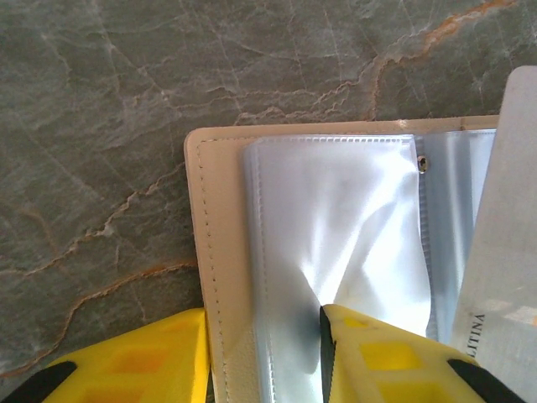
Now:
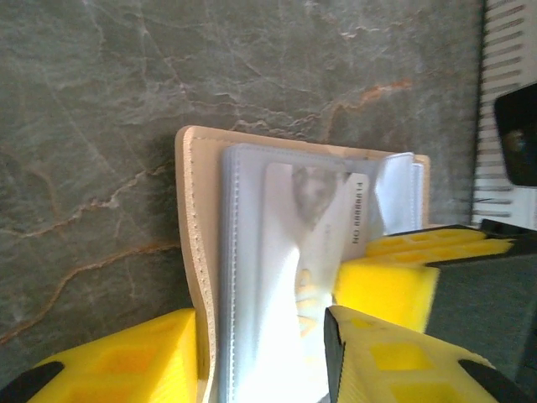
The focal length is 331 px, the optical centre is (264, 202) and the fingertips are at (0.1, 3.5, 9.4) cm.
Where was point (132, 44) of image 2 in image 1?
[101, 64]
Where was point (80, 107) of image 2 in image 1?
[58, 143]
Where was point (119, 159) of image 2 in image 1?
[106, 185]
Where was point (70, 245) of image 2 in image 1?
[71, 277]
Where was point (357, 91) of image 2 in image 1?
[417, 33]
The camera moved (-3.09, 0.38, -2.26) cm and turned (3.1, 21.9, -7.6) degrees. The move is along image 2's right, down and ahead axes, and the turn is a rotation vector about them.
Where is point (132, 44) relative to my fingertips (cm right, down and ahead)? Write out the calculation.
Match in image 1: (101, 64)
Lens distortion: small
With the camera's turn undone = (101, 64) rotated by (-3.1, -21.9, 7.6) degrees = (-67, 9)
Disparity in x = -67 − 132 = -199 px
Pixels from centre = -67 − 264 = -331 px
Depth = (focal length × move right − pixels from centre × move ahead) ÷ disparity = (331 × (-3.09) − (-331) × (-2.26)) ÷ (-199) = (-1022.79 − 748.06) ÷ (-199) = -1770.85 ÷ (-199) = 8.9 cm
Right of the camera = (x − centre x) × depth ÷ focal length = (132 − 264) × 8.9 ÷ 331 = -3.5 cm
Down from the camera = (y − centre y) × depth ÷ focal length = (44 − 202) × 8.9 ÷ 331 = -4.2 cm
From the fingertips = (right, down, depth) − fingertips = (-3.5, -4.2, 8.9) − (0.1, 3.5, 9.4) = (-3.6, -7.7, -0.5) cm
Would the fingertips close on that exact spot? no
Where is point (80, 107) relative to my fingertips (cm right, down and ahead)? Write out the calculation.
Match in image 1: (58, 143)
Lens distortion: small
With the camera's turn undone = (58, 143) rotated by (-3.1, -21.9, 7.6) degrees = (-167, 92)
Disparity in x = -167 − 80 = -247 px
Pixels from centre = -167 − 264 = -431 px
Depth = (focal length × move right − pixels from centre × move ahead) ÷ disparity = (331 × (-3.09) − (-431) × (-2.26)) ÷ (-247) = (-1022.79 − 974.06) ÷ (-247) = -1996.85 ÷ (-247) = 8.1 cm
Right of the camera = (x − centre x) × depth ÷ focal length = (80 − 264) × 8.1 ÷ 331 = -4.5 cm
Down from the camera = (y − centre y) × depth ÷ focal length = (107 − 202) × 8.1 ÷ 331 = -2.3 cm
From the fingertips = (right, down, depth) − fingertips = (-4.5, -2.3, 8.1) − (0.1, 3.5, 9.4) = (-4.6, -5.8, -1.3) cm
Would the fingertips close on that exact spot? no
